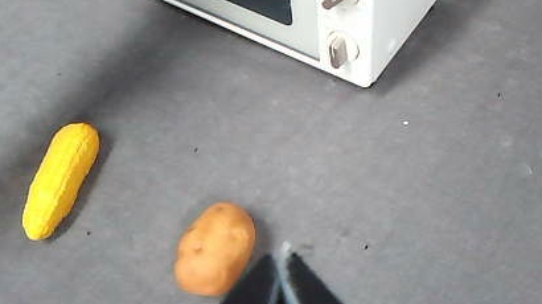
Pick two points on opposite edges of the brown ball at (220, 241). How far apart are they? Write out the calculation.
Actual span ≈ 9.0 cm
Edges: (188, 291), (243, 207)
Span in the image = √((243 − 188)² + (291 − 207)²) = 100 px
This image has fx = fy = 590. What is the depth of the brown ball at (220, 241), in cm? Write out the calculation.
Depth = focal length × actual span / span in the image = 590 × 9.0 / 100 = 53.1 cm
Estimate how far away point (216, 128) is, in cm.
66.5
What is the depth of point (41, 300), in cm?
56.7
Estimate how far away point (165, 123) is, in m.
0.675
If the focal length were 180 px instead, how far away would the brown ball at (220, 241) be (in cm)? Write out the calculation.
Depth = focal length × actual span / span in the image = 180 × 9.0 / 100 = 16.2 cm
